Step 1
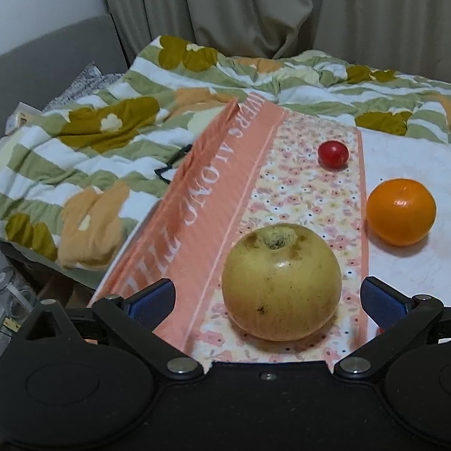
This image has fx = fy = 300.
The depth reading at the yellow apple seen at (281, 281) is 145 mm.
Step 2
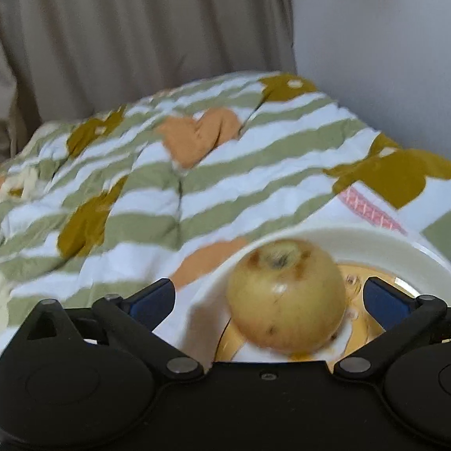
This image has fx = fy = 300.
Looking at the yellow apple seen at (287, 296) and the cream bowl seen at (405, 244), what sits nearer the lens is the yellow apple.
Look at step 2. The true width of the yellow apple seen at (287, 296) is 69 mm.
